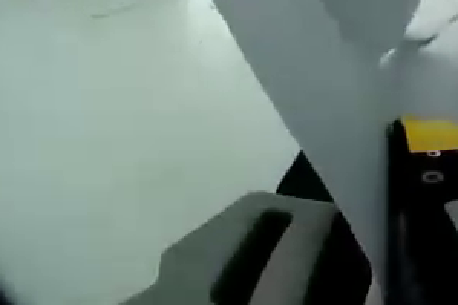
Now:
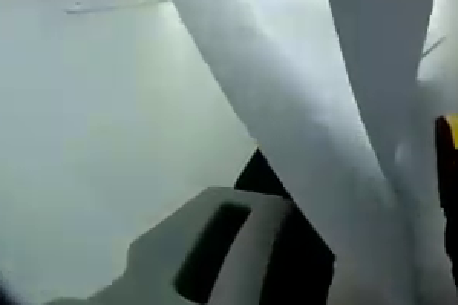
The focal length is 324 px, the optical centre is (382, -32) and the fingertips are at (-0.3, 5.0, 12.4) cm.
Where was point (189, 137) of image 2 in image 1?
[228, 130]
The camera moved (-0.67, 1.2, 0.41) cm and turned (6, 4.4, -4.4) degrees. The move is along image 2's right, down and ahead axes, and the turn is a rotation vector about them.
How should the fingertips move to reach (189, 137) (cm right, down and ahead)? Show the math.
Same point in image 1: (228, 130)
Lens distortion: too large to triangulate
Depth by eye ≈ 16.0 cm
Right of the camera ≈ -12.5 cm
Down from the camera ≈ 10.9 cm
Offset = (right, down, depth) − fingertips = (-12.5, 10.9, 16.0) − (-0.3, 5.0, 12.4) = (-12.2, 5.9, 3.6) cm
Between the fingers? no
